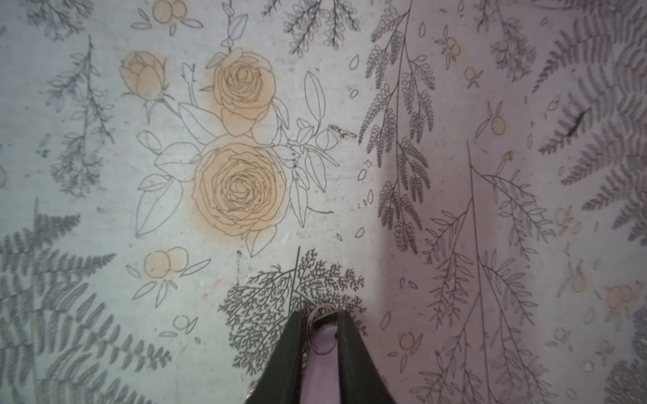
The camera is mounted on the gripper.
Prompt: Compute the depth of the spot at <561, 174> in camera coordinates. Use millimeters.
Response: 117

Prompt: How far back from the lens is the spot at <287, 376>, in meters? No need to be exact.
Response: 0.06

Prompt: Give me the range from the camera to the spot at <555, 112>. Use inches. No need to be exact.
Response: 5

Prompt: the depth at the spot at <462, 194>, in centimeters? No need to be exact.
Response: 11

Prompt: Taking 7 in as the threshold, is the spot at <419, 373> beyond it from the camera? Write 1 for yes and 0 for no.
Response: 0

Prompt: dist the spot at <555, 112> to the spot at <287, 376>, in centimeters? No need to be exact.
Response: 17

